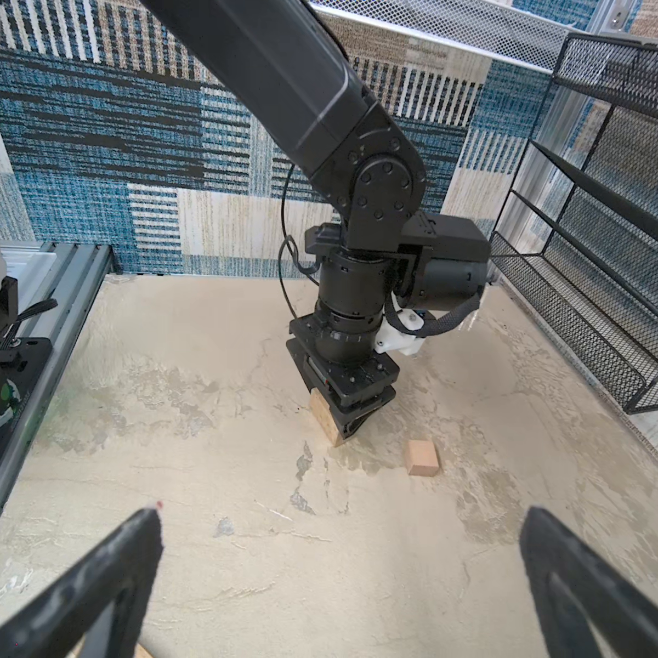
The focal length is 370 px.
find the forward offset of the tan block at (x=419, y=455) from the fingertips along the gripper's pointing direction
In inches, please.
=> 9.1 inches.
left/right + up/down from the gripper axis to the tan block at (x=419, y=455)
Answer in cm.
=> Right by 8.6 centimetres, then down by 20.8 centimetres.
